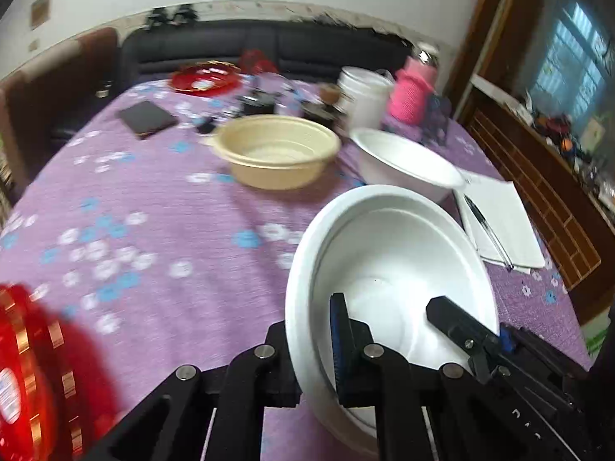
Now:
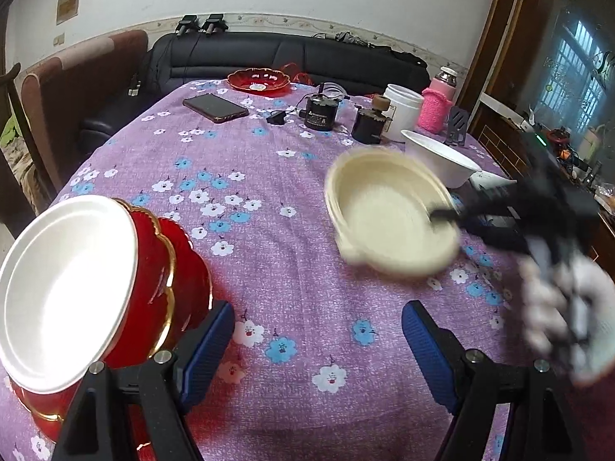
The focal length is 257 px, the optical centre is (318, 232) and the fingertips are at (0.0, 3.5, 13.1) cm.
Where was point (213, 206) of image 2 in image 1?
[107, 264]
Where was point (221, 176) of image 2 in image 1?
[121, 220]
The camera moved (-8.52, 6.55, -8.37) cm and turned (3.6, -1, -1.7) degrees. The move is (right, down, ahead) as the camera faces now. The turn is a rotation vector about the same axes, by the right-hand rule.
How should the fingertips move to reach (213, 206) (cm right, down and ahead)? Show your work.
In image 1: (107, 264)
Lens distortion: too large to triangulate
Depth by eye: about 26.7 cm
Right of the camera: about -11.7 cm
Down from the camera: about -2.9 cm
Offset = (right, down, depth) - fingertips = (-11.7, -2.9, 26.7) - (0.0, 3.5, 13.1) = (-11.7, -6.4, 13.6) cm
Would the fingertips close on that exact spot? no
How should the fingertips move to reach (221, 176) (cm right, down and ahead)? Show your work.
In image 1: (121, 220)
Lens distortion: too large to triangulate
Depth by eye: about 30.4 cm
Right of the camera: about -12.3 cm
Down from the camera: about -7.1 cm
Offset = (right, down, depth) - fingertips = (-12.3, -7.1, 30.4) - (0.0, 3.5, 13.1) = (-12.3, -10.6, 17.3) cm
Would the fingertips close on that exact spot? no
